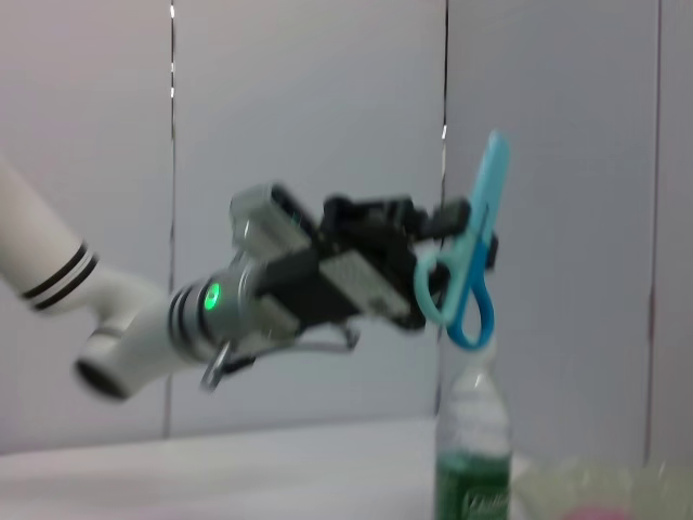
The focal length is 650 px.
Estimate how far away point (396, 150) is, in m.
0.982
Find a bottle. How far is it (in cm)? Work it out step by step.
Location: (472, 432)
Opposite edges: (436, 428), (509, 430)
Size in the image = sqrt((509 - 436)^2 + (430 - 428)^2) = 73 px
True size ≈ 5.6 cm
Depth = focal length * true size / size in the image = 650 * 5.6 / 73 = 49.9 cm
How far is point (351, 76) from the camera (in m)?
0.952
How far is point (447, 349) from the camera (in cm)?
101.5
